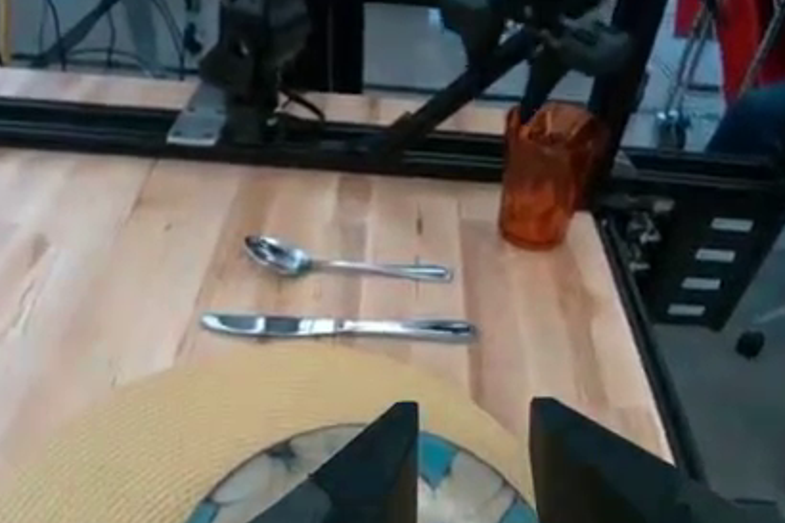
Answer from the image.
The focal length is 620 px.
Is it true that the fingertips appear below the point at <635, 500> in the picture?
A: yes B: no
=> B
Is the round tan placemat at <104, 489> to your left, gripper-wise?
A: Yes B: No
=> A
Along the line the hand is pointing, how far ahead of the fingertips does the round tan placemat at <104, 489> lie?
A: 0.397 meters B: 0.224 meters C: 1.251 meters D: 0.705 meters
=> B
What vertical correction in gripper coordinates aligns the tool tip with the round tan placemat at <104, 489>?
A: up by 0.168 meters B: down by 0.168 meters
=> B
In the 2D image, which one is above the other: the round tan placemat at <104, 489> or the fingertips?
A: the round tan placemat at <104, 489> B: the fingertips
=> B
